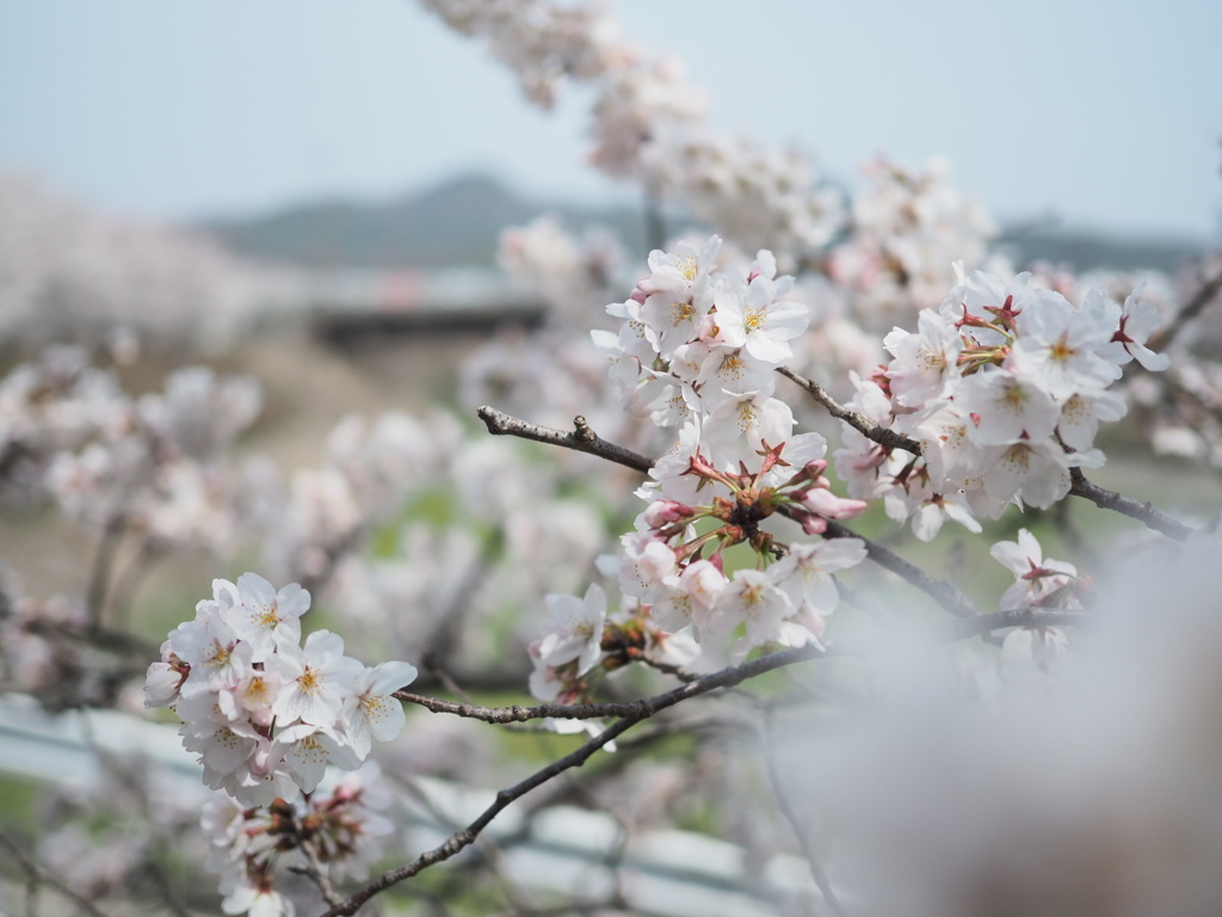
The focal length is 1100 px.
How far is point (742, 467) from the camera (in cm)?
43.9
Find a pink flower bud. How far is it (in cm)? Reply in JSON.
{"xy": [831, 504], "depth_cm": 41.9}
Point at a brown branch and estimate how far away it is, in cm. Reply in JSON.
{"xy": [755, 666], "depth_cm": 40.1}
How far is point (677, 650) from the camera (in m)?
0.520
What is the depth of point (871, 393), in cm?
44.8
